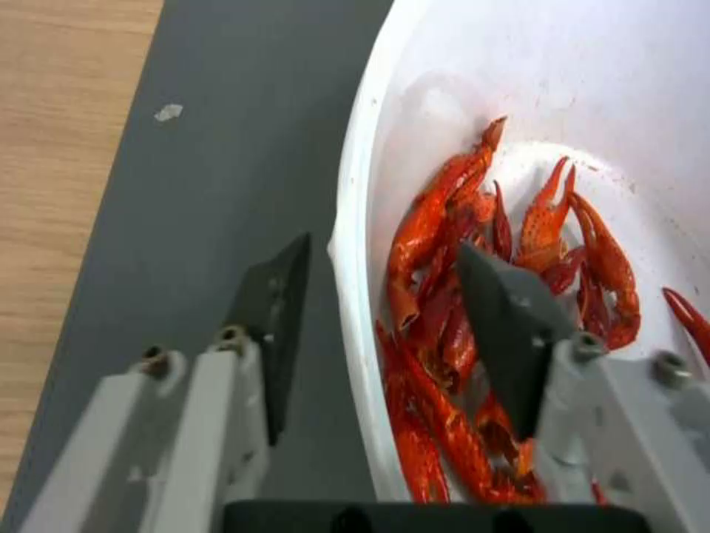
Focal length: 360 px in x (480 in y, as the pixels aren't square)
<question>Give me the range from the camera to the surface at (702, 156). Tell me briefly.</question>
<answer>Depth: 6.5 inches.</answer>
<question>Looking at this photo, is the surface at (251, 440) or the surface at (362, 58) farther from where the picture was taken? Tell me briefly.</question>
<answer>The surface at (362, 58), it's more distant.</answer>
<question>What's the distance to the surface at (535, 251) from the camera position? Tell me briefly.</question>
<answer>Maybe 6.8 inches.</answer>
